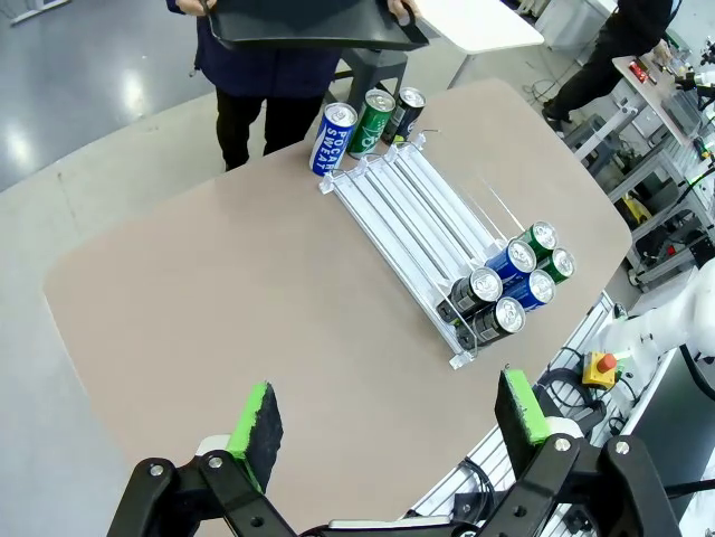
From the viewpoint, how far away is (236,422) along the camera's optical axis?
497mm

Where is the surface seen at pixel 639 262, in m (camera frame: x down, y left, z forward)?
(-0.066, -1.770, 2.102)

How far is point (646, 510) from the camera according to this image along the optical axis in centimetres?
6.5

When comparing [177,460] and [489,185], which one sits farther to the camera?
[489,185]

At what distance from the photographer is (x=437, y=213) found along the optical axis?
0.72 metres

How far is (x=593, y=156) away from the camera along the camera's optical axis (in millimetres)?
2226

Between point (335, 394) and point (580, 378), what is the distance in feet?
2.13

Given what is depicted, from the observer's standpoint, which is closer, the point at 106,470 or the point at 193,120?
the point at 106,470

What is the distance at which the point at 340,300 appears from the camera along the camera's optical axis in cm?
60.9

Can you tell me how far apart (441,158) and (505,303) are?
37.7 centimetres

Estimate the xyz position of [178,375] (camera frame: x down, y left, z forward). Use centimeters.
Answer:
(13.8, 24.2, 49.7)

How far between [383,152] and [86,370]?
2.066 feet

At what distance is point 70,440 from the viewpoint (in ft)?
3.43

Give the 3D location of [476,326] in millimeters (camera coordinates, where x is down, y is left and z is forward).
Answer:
(78, -174, 571)

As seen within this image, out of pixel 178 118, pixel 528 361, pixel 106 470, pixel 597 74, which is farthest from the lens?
pixel 597 74

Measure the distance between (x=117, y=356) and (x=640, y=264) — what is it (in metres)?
2.67

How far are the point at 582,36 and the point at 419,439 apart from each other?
13.150ft

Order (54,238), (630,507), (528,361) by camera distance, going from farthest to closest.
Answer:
(54,238), (528,361), (630,507)

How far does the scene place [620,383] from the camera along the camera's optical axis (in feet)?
2.79

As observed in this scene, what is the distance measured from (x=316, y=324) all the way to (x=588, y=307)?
577 millimetres

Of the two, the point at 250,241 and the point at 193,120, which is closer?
the point at 250,241

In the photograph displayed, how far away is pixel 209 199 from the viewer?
610 millimetres

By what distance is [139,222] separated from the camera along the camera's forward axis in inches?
22.09
